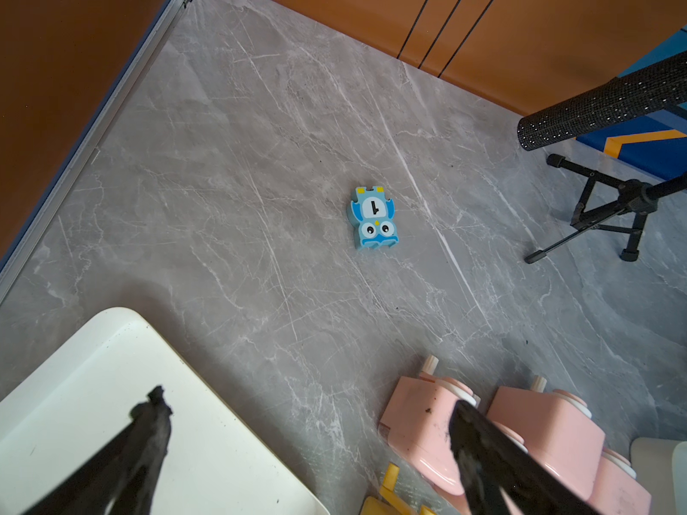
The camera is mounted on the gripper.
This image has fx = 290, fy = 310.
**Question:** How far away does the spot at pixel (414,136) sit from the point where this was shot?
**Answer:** Around 16.3 in.

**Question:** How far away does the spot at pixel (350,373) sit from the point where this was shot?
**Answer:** Around 12.2 in.

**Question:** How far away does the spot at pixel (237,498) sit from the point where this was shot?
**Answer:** Around 9.9 in.

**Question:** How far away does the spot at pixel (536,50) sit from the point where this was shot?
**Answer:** Around 16.7 in.

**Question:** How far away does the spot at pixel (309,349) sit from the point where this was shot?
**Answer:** Around 12.0 in.

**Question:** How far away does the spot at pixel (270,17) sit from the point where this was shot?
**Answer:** Around 15.7 in.

